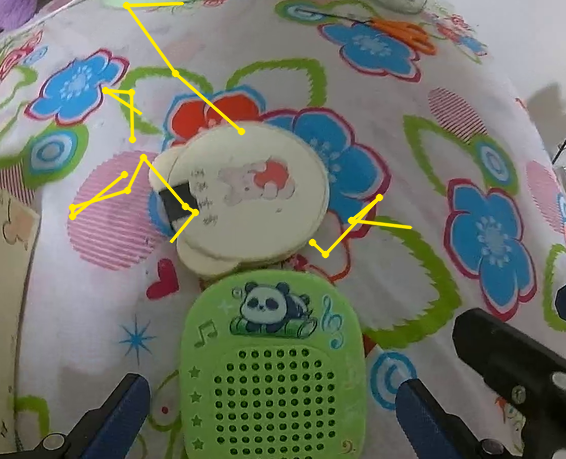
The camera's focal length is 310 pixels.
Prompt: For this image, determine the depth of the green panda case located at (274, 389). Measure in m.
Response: 0.103 m

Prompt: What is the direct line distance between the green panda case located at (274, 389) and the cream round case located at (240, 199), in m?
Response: 0.079 m

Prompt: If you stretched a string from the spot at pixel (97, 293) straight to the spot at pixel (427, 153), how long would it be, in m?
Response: 0.190 m

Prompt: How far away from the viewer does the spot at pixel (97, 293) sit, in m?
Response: 0.117 m

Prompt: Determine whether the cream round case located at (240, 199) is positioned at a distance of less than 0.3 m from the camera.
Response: Yes

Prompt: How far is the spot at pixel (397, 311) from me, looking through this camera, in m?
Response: 0.130 m

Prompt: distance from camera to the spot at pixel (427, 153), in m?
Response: 0.171 m

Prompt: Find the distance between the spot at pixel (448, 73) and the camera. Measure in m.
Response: 0.219 m

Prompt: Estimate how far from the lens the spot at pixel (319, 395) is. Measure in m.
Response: 0.104 m

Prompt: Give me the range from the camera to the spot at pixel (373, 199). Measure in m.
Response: 0.151 m

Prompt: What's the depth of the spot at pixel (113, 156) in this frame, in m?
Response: 0.145 m

